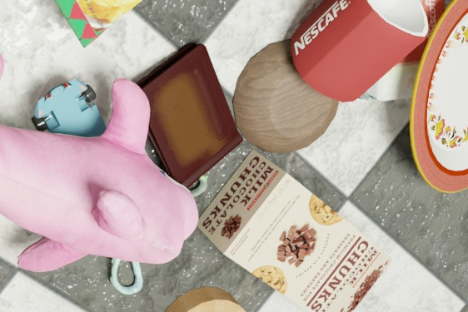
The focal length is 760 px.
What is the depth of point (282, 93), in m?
0.73
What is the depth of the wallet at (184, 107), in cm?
70.2
